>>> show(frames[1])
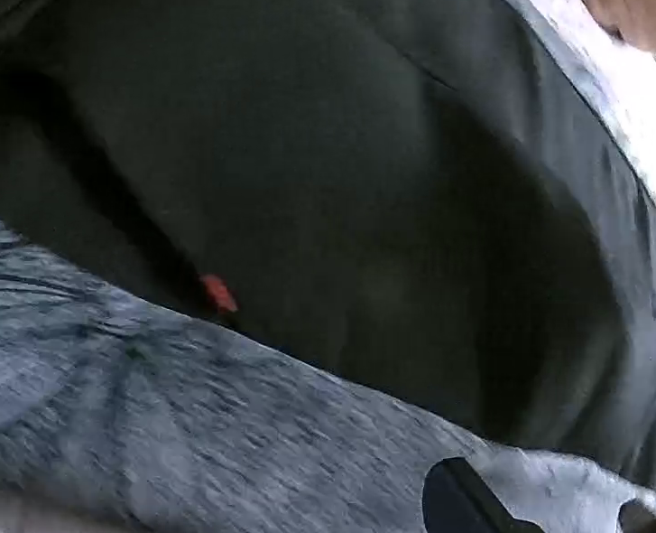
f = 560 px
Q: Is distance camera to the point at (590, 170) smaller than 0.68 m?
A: Yes
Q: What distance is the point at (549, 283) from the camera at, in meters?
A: 0.191
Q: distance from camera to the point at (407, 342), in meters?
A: 0.158
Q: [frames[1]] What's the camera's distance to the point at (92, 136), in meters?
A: 0.109
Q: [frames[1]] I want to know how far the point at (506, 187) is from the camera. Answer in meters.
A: 0.201
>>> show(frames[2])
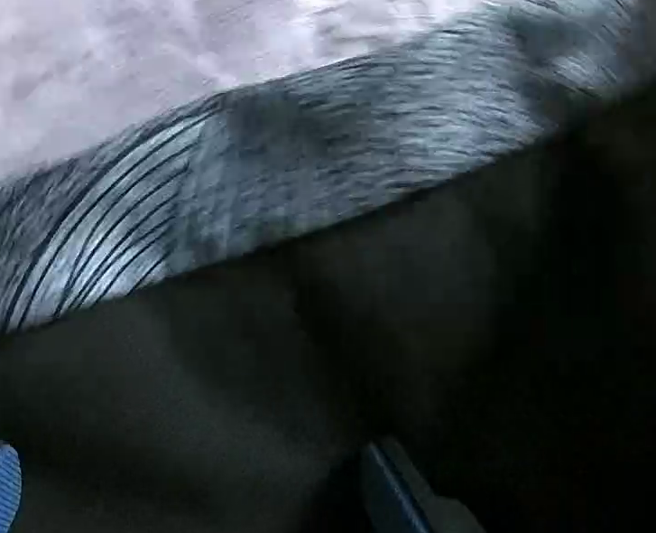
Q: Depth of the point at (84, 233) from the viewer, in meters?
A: 0.123
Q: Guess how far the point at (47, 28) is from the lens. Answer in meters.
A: 0.134
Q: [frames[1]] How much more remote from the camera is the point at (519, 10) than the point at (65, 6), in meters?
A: 0.219
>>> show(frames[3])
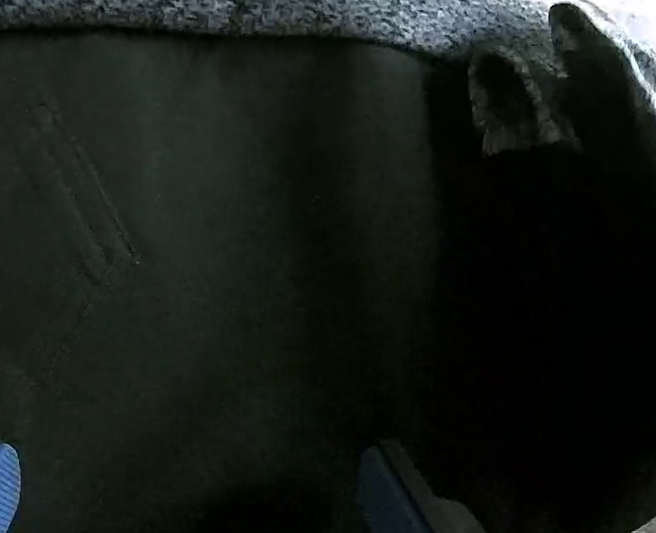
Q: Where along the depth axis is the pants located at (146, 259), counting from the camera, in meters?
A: 0.138
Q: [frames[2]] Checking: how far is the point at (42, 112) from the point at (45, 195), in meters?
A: 0.025
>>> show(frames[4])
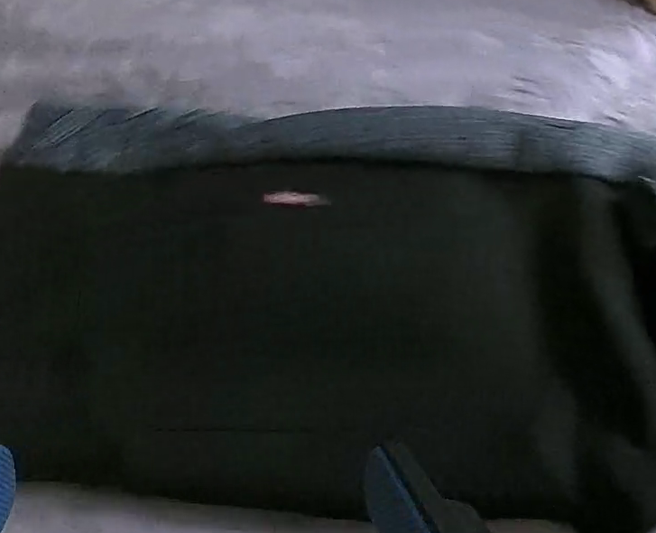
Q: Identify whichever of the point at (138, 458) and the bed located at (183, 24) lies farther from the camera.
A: bed located at (183, 24)
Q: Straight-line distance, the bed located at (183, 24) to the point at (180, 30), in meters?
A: 0.006
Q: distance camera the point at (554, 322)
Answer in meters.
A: 0.246
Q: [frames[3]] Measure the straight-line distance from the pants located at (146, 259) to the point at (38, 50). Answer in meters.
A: 0.078
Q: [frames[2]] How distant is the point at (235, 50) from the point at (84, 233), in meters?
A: 0.062
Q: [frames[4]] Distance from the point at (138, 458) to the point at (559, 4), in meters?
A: 0.414
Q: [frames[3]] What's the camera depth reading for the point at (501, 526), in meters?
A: 0.135
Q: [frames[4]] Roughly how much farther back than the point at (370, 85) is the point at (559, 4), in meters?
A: 0.063
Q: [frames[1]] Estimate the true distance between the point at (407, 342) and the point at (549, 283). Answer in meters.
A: 0.068
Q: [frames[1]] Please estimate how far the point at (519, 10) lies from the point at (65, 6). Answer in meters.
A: 0.306
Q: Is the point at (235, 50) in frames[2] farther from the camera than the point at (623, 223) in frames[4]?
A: No
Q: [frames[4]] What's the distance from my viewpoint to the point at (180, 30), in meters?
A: 0.312
